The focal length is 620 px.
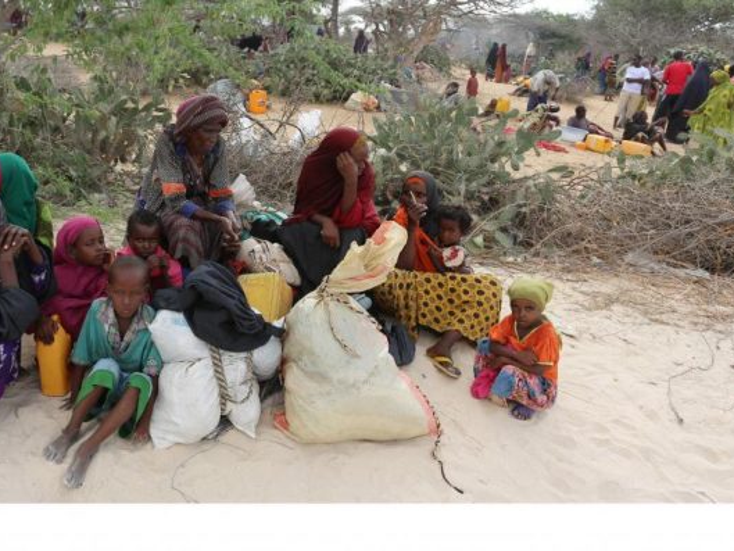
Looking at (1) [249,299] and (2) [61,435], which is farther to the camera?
(1) [249,299]

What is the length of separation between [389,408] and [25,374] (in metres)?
1.62

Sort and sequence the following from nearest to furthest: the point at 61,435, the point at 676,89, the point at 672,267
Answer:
the point at 61,435, the point at 672,267, the point at 676,89

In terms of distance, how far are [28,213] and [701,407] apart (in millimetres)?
3288

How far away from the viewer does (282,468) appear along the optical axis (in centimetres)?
238

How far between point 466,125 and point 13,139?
3797mm

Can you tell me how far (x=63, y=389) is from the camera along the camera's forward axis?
2577 mm

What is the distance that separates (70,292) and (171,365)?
625mm

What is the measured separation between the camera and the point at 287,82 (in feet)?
37.0

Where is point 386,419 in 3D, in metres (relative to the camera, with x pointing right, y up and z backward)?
(0.08, -0.58, -2.52)

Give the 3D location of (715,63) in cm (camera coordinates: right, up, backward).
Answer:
(957, 584, -1751)

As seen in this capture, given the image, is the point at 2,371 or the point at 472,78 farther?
the point at 472,78

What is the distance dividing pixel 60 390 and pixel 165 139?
130cm

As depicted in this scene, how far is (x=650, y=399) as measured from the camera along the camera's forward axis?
323 cm

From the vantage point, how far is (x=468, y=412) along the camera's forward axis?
2866 millimetres

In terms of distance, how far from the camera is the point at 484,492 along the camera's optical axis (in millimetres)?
2401

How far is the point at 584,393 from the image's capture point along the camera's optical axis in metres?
3.19

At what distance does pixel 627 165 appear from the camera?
20.2 ft

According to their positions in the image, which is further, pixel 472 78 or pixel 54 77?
pixel 472 78

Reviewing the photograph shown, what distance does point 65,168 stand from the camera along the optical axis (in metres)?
5.07

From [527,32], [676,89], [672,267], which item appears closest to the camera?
[672,267]

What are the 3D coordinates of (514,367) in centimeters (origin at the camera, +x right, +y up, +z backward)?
(66, -41, -285)

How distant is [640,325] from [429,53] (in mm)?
15465
